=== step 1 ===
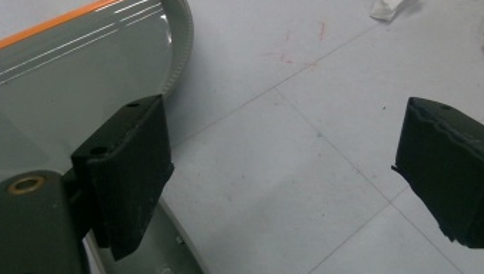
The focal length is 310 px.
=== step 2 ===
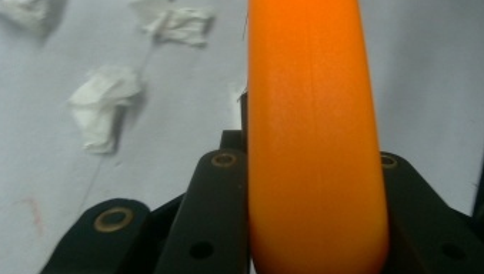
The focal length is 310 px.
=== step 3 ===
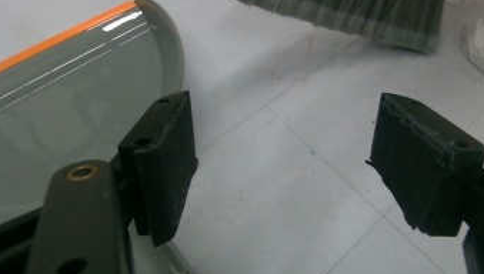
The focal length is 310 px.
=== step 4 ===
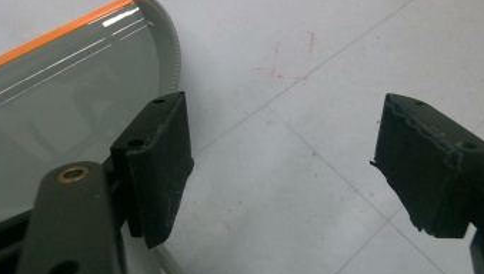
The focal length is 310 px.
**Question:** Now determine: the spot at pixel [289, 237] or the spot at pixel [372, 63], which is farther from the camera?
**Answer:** the spot at pixel [372, 63]

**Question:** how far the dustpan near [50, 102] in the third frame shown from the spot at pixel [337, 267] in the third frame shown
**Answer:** 197 millimeters

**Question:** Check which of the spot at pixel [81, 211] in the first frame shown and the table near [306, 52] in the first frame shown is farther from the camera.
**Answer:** the table near [306, 52] in the first frame shown

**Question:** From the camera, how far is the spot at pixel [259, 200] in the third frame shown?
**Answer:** 163 millimeters

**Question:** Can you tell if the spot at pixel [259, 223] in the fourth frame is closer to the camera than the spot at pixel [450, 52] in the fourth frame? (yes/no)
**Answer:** yes

